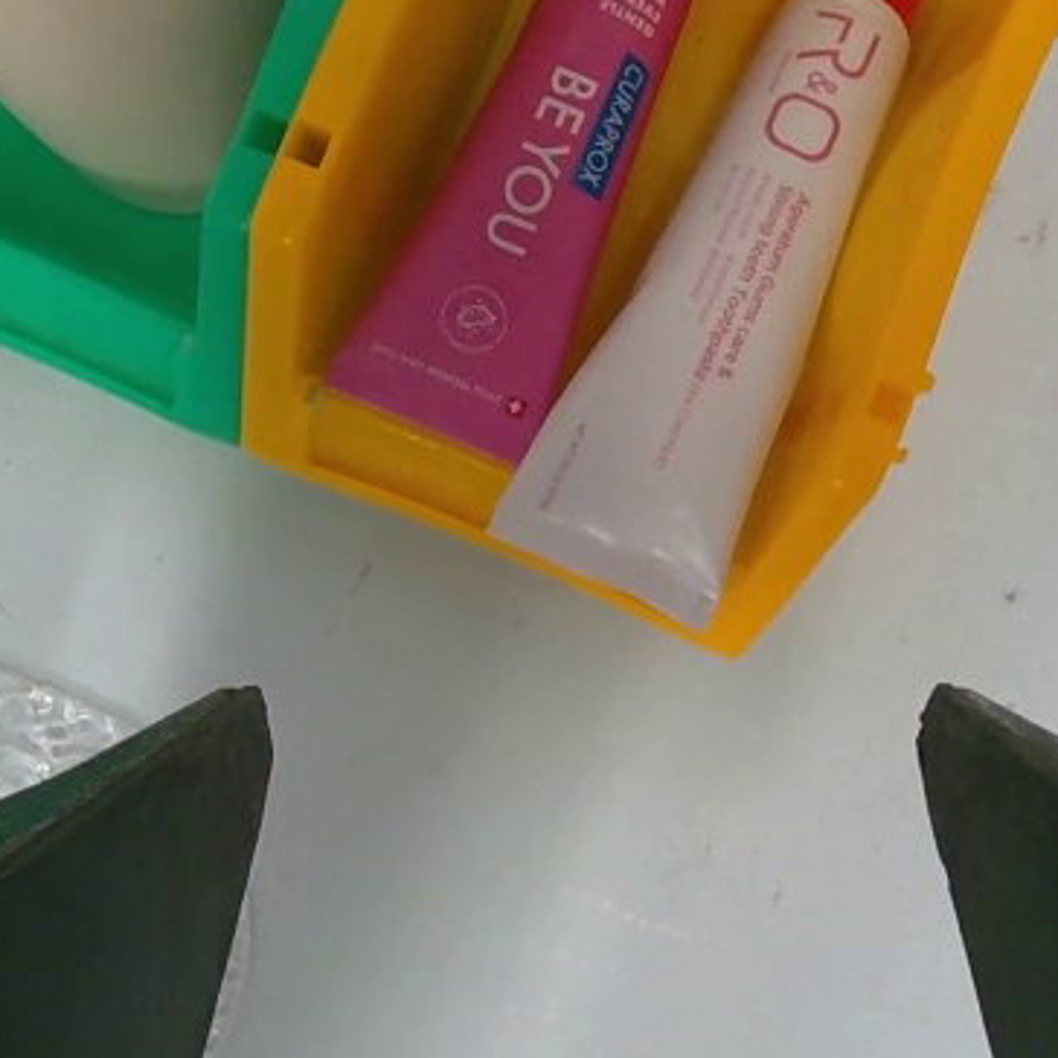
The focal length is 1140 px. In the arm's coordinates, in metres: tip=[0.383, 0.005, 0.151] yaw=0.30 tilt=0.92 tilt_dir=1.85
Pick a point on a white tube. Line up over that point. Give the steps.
White tube: pixel (629, 495)
Where the gripper would land: (585, 668)
Gap right in the picture ≈ 0.009 m
Gap up in the picture ≈ 0.037 m
Picture right, in the arm's axes = (cos(yaw), sin(yaw)) = (cos(0.30), sin(0.30)) = (0.955, 0.296)
Picture up, in the arm's axes = (-sin(yaw), cos(yaw)) = (-0.296, 0.955)
Move = gap right × picture right + gap up × picture up = 0.009 × (0.955, 0.296) + 0.037 × (-0.296, 0.955) = (-0.002, 0.038) m
Target = tip + move = (0.383, 0.005) + (-0.002, 0.038) = (0.381, 0.043) m
Length of the move = √((-0.002)² + 0.038²) = 0.038 m
Lined up before the move (within 0.02 m)? 0.038 ≥ 0.02, so no
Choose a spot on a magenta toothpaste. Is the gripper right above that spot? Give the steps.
Magenta toothpaste: pixel (466, 329)
Where the gripper would land: (585, 668)
Gap right in the picture ≈ -0.024 m
Gap up in the picture ≈ 0.071 m
Picture right, in the arm's axes = (cos(yaw), sin(yaw)) = (cos(0.30), sin(0.30)) = (0.955, 0.296)
Picture up, in the arm's axes = (-sin(yaw), cos(yaw)) = (-0.296, 0.955)
Move = gap right × picture right + gap up × picture up = -0.024 × (0.955, 0.296) + 0.071 × (-0.296, 0.955) = (-0.044, 0.061) m
Target = tip + move = (0.383, 0.005) + (-0.044, 0.061) = (0.339, 0.066) m
Length of the move = √((-0.044)² + 0.061²) = 0.075 m
Lined up (within 0.02 m)? 0.075 ≥ 0.02, so no
